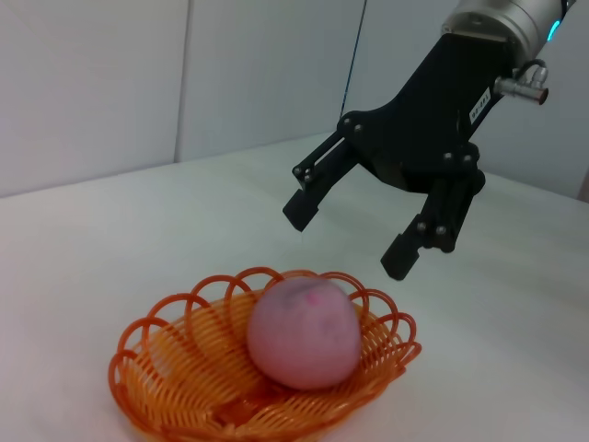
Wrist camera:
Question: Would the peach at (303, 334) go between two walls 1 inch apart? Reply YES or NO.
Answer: NO.

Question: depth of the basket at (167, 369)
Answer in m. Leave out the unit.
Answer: 0.283

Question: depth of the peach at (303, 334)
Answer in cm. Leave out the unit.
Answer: 28.7

